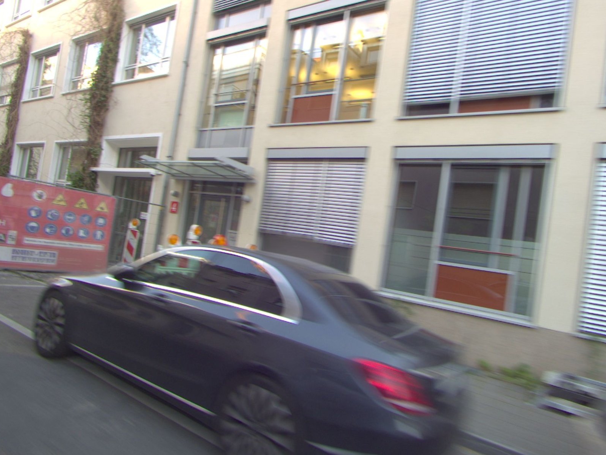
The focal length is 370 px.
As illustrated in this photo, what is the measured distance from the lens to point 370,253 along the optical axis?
22.9 ft

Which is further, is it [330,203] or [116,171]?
[116,171]

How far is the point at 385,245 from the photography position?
275 inches

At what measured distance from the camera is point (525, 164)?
18.8 ft

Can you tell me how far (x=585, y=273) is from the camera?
5.22m

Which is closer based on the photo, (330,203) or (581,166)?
(581,166)

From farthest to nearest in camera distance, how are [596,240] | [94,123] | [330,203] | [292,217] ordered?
[94,123]
[292,217]
[330,203]
[596,240]

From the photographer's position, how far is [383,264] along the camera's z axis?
22.9 feet

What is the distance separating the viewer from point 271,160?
865cm

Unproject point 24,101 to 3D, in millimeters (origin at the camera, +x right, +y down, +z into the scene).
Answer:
(-12190, -5320, 17245)

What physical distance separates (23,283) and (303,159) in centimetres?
656

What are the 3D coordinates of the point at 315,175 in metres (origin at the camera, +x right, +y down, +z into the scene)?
(0.28, -1.06, 7.96)

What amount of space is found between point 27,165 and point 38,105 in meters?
2.53

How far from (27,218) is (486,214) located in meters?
11.9

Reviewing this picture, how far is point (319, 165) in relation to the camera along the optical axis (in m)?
7.98

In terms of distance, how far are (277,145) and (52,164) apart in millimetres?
11136

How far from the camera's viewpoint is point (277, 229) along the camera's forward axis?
8.40 meters

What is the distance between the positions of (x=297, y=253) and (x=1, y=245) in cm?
603

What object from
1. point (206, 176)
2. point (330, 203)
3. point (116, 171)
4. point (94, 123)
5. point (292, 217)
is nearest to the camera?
point (330, 203)

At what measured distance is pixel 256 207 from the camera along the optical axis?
874 cm

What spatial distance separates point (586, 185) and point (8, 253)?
34.7ft

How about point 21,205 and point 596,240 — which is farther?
point 21,205

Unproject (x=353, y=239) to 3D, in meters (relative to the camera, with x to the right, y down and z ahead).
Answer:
(1.00, 0.23, 7.26)
